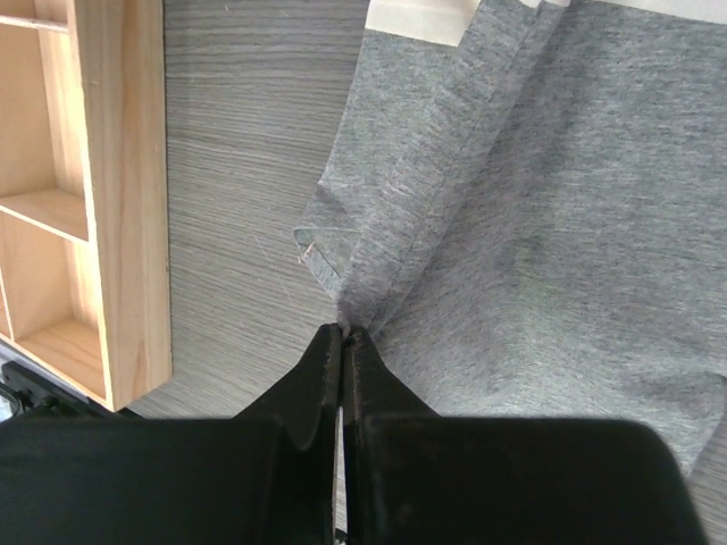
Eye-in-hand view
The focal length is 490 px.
The point at (289, 391) nearer to the lens than the point at (700, 184)? Format: JSON
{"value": true}
What distance is there between the point at (565, 26) and the point at (700, 184)? Report lengths in millimeters. Format: JSON
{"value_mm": 70}
Who's farther from the camera here, the point at (435, 160) or the point at (135, 239)? Format: JSON
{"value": "point at (135, 239)"}
Find the depth of the point at (565, 26). Report lengths in millimeters. Format: JSON
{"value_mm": 168}
Order the point at (333, 284) and the point at (517, 187) by distance to the camera: which is closest? Format: JSON
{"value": "point at (517, 187)"}
Please estimate how far the point at (517, 187) lies from the point at (333, 284). Report lengths in millimeters. Format: JSON
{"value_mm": 98}
